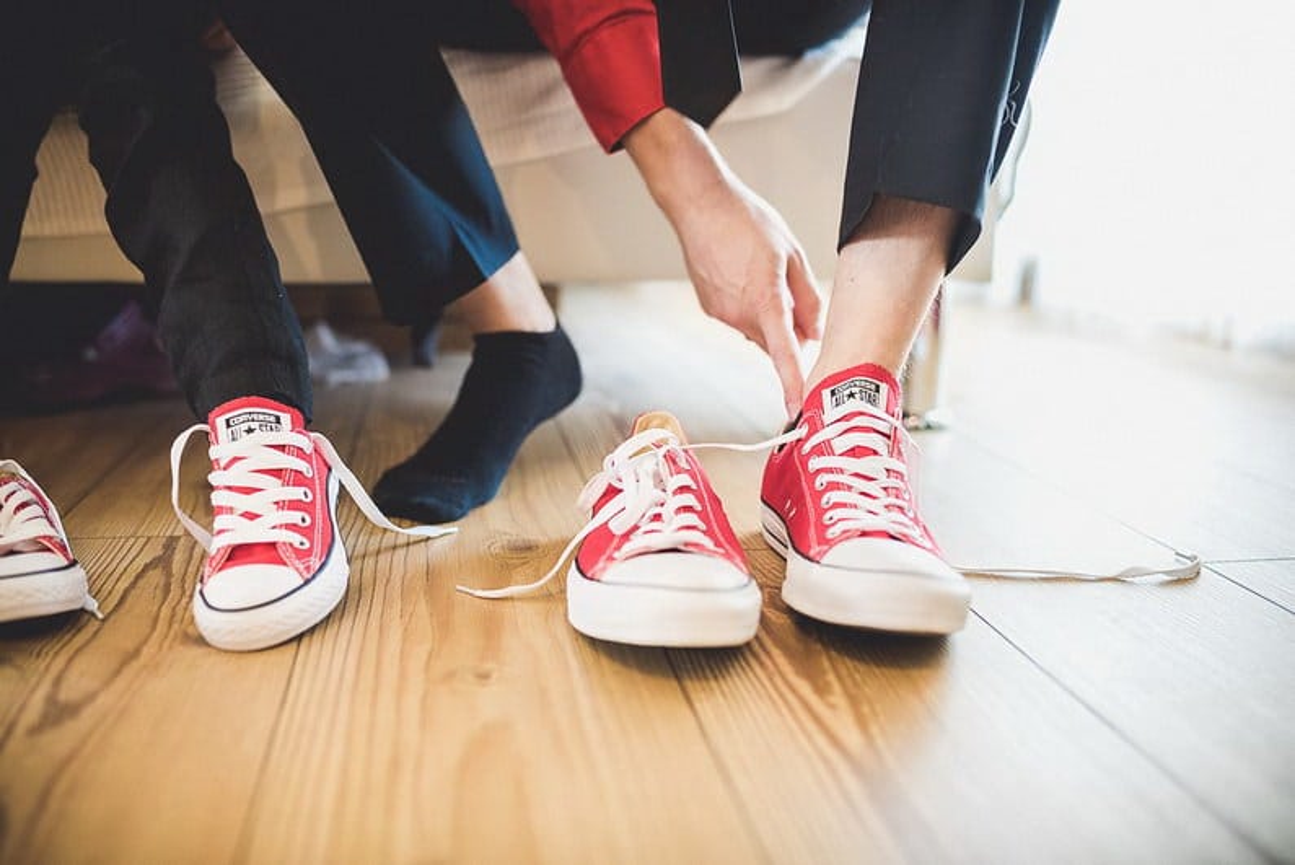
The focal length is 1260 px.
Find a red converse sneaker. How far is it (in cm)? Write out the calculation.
Position in the image: (655, 549)
Opposite edges: (636, 422), (675, 644)
Size in pixels = √((675 - 636)² + (644 - 422)²) = 225 px
True size ≈ 12.1 cm
Depth = focal length · true size / size in pixels = 1260 · 12.1 / 225 = 67.8 cm
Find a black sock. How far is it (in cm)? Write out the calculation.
Position in the image: (484, 425)
Opposite edges: (404, 517), (564, 331)
Size in pixels = √((564 - 404)² + (517 - 331)²) = 245 px
True size ≈ 18.5 cm
Depth = focal length · true size / size in pixels = 1260 · 18.5 / 245 = 95.1 cm
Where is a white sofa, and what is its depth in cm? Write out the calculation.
Position in the image: (526, 162)
Opposite edges: (30, 210), (991, 227)
Size in pixels = √((991 - 30)² + (227 - 210)²) = 961 px
True size ≈ 81.9 cm
Depth = focal length · true size / size in pixels = 1260 · 81.9 / 961 = 107.4 cm
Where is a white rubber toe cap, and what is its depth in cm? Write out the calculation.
Position in the image: (676, 572)
Opposite edges: (606, 570), (750, 577)
Size in pixels = √((750 - 606)² + (577 - 570)²) = 144 px
True size ≈ 7.5 cm
Depth = focal length · true size / size in pixels = 1260 · 7.5 / 144 = 65.6 cm
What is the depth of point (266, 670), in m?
0.666
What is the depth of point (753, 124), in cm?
108.5
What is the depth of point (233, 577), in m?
0.684
